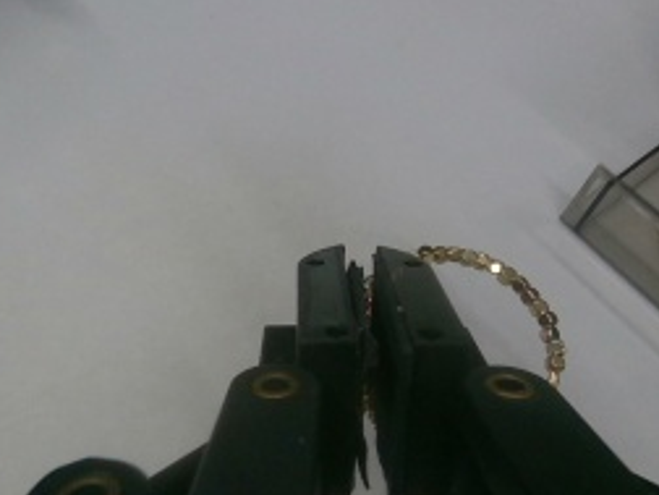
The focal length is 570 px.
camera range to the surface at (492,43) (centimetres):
25.3
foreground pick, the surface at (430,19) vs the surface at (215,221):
surface at (215,221)
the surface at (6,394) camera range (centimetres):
15.7
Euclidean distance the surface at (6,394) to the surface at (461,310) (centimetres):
13.9
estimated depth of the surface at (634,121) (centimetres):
23.3
